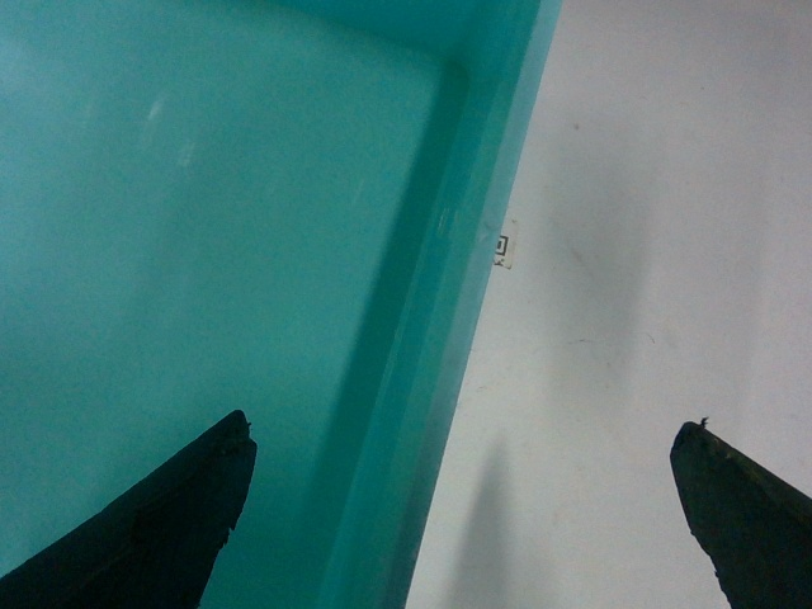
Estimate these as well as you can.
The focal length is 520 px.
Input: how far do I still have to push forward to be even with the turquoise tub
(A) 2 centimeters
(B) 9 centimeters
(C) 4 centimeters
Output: B
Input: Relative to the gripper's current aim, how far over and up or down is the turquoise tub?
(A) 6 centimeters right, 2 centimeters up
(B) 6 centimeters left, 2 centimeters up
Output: B
